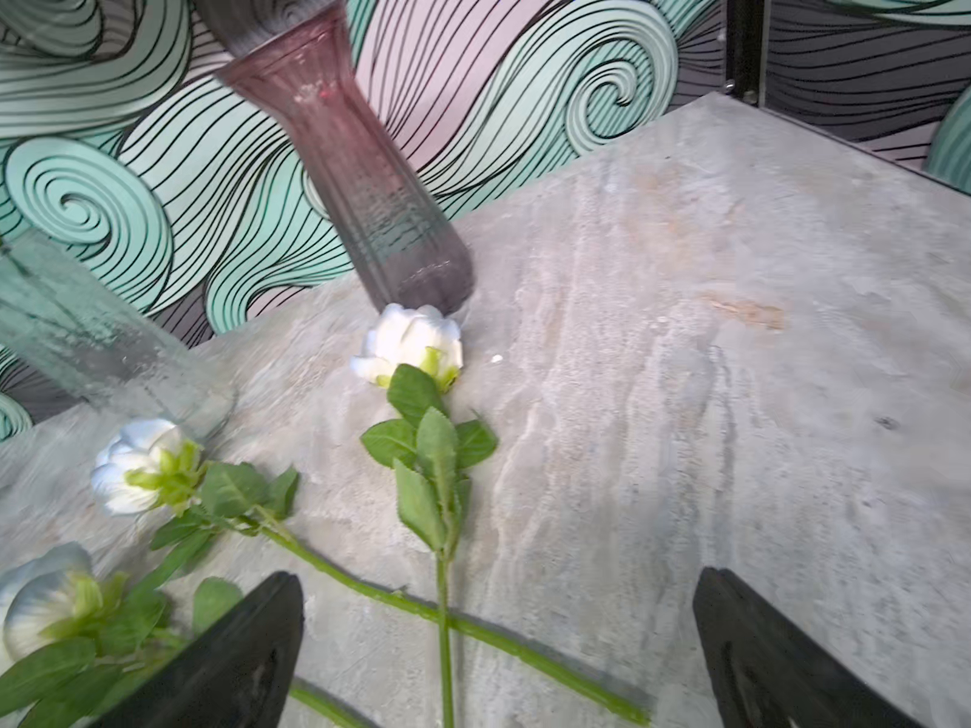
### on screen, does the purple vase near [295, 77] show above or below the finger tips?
above

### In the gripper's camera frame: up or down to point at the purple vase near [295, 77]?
up

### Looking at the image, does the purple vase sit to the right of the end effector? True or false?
false

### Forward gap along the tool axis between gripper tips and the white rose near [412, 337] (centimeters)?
20.2 cm

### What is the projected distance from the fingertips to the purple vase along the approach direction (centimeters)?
23.6 cm

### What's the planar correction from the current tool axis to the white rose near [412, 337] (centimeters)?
5.9 cm to the left, 2.8 cm down

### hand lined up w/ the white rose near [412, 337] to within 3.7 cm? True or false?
false

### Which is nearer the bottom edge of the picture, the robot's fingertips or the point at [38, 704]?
the point at [38, 704]

